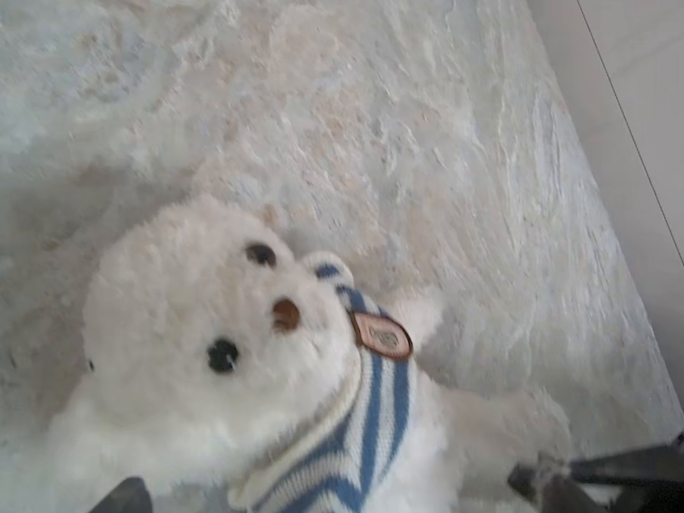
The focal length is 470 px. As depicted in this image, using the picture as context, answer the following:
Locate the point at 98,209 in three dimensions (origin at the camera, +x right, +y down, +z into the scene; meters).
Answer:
(-0.138, -0.025, 0.264)

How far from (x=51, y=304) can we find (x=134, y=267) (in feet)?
0.261

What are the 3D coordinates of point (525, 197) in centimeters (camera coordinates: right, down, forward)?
(21.3, -6.5, 54.2)

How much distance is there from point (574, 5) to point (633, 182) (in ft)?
0.904

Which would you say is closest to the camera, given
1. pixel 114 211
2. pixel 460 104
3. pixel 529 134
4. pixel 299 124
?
pixel 114 211

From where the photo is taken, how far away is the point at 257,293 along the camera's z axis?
0.640 feet

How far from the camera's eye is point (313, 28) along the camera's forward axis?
40.8 centimetres

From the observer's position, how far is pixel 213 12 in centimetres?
34.8

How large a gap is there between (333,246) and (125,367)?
193 mm

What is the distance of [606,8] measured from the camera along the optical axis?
684 mm

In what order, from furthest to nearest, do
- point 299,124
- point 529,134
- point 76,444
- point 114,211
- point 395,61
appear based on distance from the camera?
point 529,134 > point 395,61 > point 299,124 > point 114,211 > point 76,444

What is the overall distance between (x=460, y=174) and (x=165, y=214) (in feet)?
1.117

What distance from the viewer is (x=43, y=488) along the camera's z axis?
220mm

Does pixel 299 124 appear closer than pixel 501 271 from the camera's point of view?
Yes

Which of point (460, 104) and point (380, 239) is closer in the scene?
point (380, 239)

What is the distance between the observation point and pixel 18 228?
0.784 feet

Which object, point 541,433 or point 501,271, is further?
point 501,271

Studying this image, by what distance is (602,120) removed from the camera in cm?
71.0

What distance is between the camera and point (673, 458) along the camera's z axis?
0.225 meters

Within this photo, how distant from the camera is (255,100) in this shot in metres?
0.349

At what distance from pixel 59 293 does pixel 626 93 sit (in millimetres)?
757

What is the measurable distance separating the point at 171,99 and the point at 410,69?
26.5 cm

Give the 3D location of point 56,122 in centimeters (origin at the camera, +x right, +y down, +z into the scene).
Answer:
(-16.2, -7.2, 26.3)
